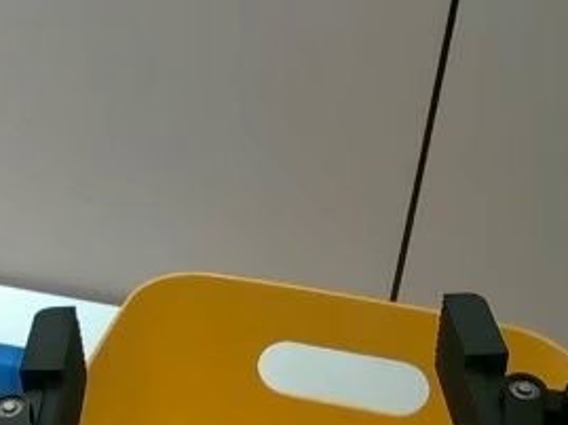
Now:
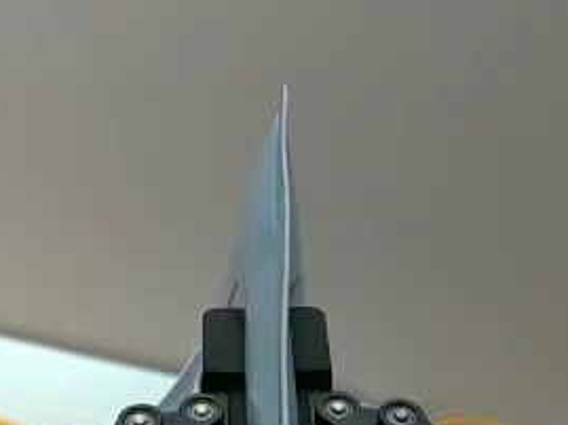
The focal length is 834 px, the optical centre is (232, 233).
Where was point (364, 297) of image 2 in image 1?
[125, 182]
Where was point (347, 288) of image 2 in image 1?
[107, 174]
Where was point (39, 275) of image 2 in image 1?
out of view
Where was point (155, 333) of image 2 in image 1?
out of view
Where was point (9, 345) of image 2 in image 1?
out of view
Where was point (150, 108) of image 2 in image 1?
out of view
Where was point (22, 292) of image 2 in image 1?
out of view
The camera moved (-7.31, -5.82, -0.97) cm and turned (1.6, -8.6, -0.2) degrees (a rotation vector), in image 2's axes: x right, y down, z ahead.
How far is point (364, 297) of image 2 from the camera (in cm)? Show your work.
Match in image 1: (125, 182)
Lens distortion: small
Corrected for the turn = (125, 182) rotated by (-1.6, 8.6, 0.2) degrees = (251, 206)
Shift in x = 251 - 364 = -113 px
Pixels from centre = 251 - 232 = 19 px
Depth = (focal length * move right - pixels from centre * move ahead) / shift = (834 * (-7.31) - 19 * (-0.97)) / (-113) = (-6096.54 - (-18.43)) / (-113) = -6078.11 / (-113) = 53.8 cm
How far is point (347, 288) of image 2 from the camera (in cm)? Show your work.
Match in image 1: (107, 174)
Lens distortion: small
Corrected for the turn = (107, 174) rotated by (-1.6, 8.6, 0.2) degrees = (233, 198)
Shift in x = 233 - 347 = -114 px
Pixels from centre = 233 - 232 = 1 px
Depth = (focal length * move right - pixels from centre * move ahead) / shift = (834 * (-7.31) - 1 * (-0.97)) / (-114) = (-6096.54 - (-0.97)) / (-114) = -6095.57 / (-114) = 53.5 cm
